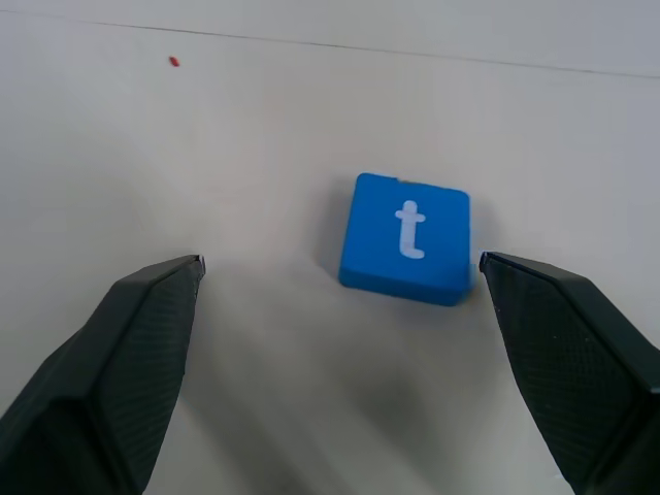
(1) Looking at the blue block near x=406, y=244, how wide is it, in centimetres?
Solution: Around 3.1 cm.
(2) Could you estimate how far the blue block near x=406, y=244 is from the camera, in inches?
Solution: Around 4.0 in.
